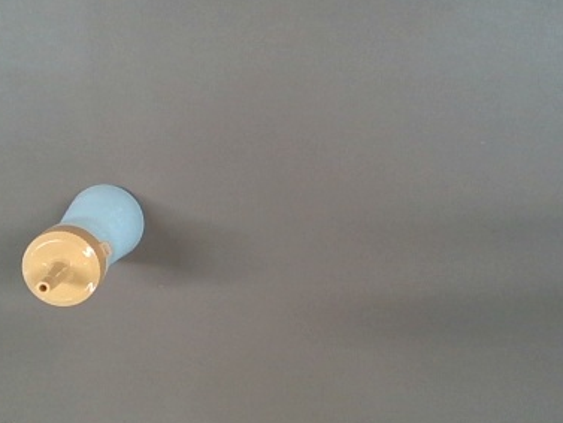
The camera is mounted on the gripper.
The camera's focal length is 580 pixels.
From the lens, the spot at (82, 75) is about fifty centimetres away.
The spot at (403, 75) sits fifty-two centimetres from the camera.
The distance from the spot at (200, 292) to the spot at (414, 346) is twenty-one centimetres.
